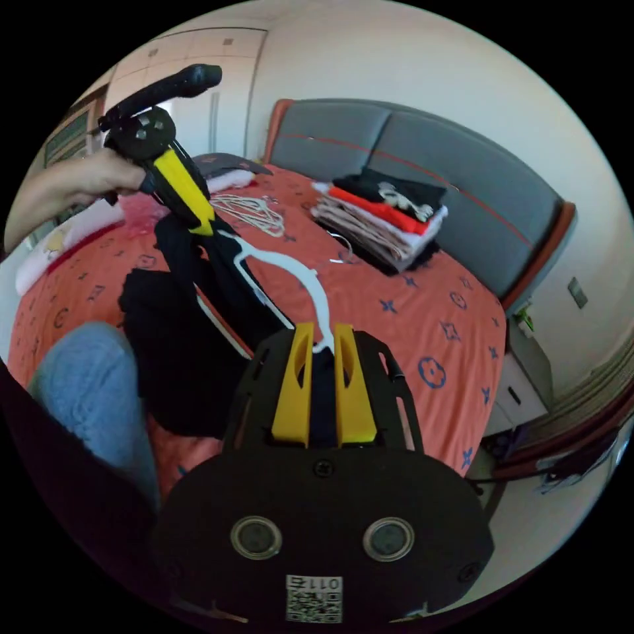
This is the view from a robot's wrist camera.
Operator: Compared to the surface at [460, 407], how much farther from the lens is the surface at [409, 248]?
Robot: Around 15 cm, I think.
Operator: Compared to the surface at [436, 386], how much farther from the lens is the surface at [225, 174]?
Robot: Around 37 cm, I think.
Operator: Compared to the surface at [180, 448], how much farther from the lens is the surface at [281, 191]?
Robot: Around 62 cm, I think.
Operator: i need the depth for the surface at [278, 416]
Robot: It's about 6 cm away.
Operator: Please estimate how far the surface at [281, 191] lies from the surface at [180, 448].
Robot: Close to 106 cm.
Operator: How far would I have to move to get from the surface at [436, 386] to the surface at [225, 174] in a straight line?
Robot: approx 120 cm
